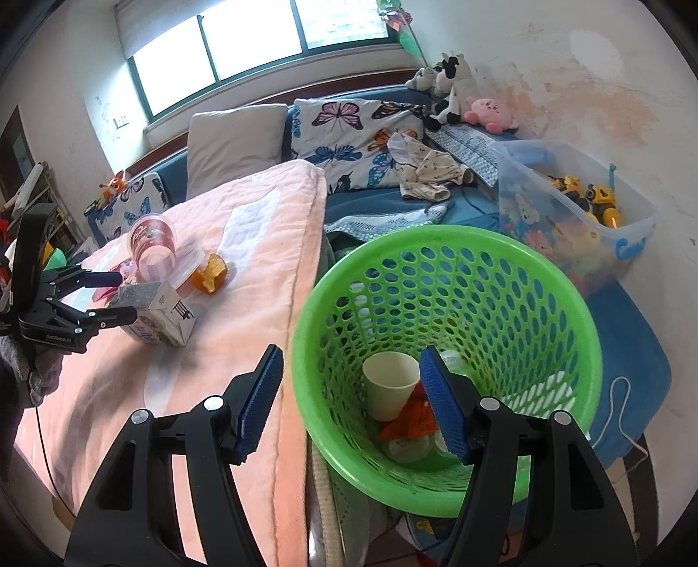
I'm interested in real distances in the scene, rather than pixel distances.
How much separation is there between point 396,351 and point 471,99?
41.18 inches

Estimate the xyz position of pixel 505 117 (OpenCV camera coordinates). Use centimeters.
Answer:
(58.1, -61.7, 75.2)

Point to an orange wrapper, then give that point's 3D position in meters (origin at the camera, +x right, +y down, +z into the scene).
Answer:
(406, 423), at (0.073, 0.188, 0.315)

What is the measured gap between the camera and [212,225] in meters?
0.416

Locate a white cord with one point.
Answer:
(621, 411)

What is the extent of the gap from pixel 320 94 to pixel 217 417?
1.605 metres

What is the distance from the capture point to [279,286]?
0.271 metres

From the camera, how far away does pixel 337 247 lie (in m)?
0.815

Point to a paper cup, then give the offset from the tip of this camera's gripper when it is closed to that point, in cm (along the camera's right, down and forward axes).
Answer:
(391,384), offset (4.9, 9.4, 19.1)

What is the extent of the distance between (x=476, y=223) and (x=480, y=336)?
0.514 meters

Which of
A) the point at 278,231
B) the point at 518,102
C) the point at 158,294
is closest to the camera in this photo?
the point at 158,294

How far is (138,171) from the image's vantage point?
4.164 feet

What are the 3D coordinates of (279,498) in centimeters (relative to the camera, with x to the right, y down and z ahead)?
(-4.8, 14.4, 13.1)

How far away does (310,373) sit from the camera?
0.189 m

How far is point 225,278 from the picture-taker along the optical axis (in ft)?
1.010

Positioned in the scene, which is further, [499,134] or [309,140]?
[309,140]

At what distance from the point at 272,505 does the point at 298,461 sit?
0.040m

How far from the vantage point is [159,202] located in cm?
110.9

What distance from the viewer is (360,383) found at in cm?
33.2

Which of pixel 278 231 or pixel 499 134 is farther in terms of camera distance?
pixel 499 134

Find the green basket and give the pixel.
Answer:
[436,238]
